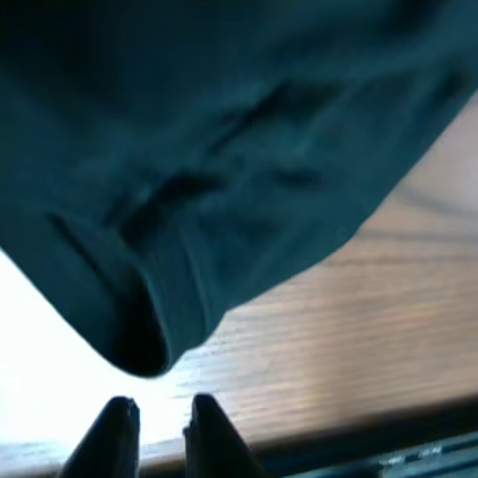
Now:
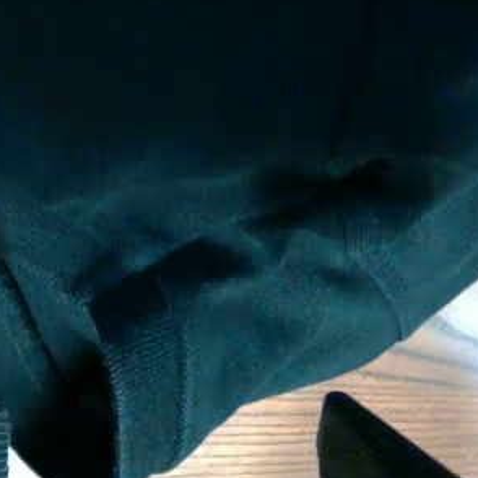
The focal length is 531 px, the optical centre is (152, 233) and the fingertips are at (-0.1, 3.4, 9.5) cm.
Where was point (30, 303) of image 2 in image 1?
[90, 252]
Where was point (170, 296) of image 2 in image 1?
[166, 214]
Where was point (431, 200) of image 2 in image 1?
[322, 105]
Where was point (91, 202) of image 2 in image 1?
[100, 162]
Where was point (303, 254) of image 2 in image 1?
[258, 165]
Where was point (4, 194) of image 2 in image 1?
[52, 172]
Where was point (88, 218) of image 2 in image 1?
[102, 175]
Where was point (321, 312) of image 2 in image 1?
[290, 207]
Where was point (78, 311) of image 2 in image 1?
[117, 238]
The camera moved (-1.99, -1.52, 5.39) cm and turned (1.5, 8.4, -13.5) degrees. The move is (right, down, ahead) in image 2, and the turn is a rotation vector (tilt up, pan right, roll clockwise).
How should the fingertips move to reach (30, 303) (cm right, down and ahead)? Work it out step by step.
Same point in image 1: (90, 252)
Lens distortion: small
Corrected for the turn = (90, 252) rotated by (-1.5, -8.4, 13.5) degrees = (5, 242)
Disparity in y = 242 - 303 = -61 px
Pixels from centre = 242 - 233 = 9 px
Depth = (focal length × move down - pixels from centre × move ahead) / disparity = (531 × (-1.52) - 9 × 5.39) / (-61) = (-807.12 - 48.51) / (-61) = -855.63 / (-61) = 14.0 cm
Right of the camera = (x - centre x) × depth / focal length = (30 - 152) × 14.0 / 531 = -3.2 cm
Down from the camera = (y - centre y) × depth / focal length = (303 - 233) × 14.0 / 531 = 1.8 cm
Offset = (right, down, depth) - fingertips = (-3.2, 1.8, 14.0) - (-0.1, 3.4, 9.5) = (-3.1, -1.6, 4.5) cm
Between the fingers? no
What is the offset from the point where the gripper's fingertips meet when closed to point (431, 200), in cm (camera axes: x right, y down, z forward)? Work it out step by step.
Same point in image 1: (322, 105)
Lens distortion: small
Corrected for the turn = (322, 105) rotated by (-1.5, -8.4, 13.5) degrees = (262, 156)
Disparity in x = 262 - 431 = -169 px
Pixels from centre = 262 - 152 = 110 px
Depth = (focal length × move right - pixels from centre × move ahead) / disparity = (531 × (-1.99) - 110 × 5.39) / (-169) = (-1056.69 - 592.9) / (-169) = -1649.59 / (-169) = 9.8 cm
Right of the camera = (x - centre x) × depth / focal length = (431 - 152) × 9.8 / 531 = 5.1 cm
Down from the camera = (y - centre y) × depth / focal length = (200 - 233) × 9.8 / 531 = -0.6 cm
Offset = (right, down, depth) - fingertips = (5.1, -0.6, 9.8) - (-0.1, 3.4, 9.5) = (5.2, -4.0, 0.3) cm
Between the fingers? no
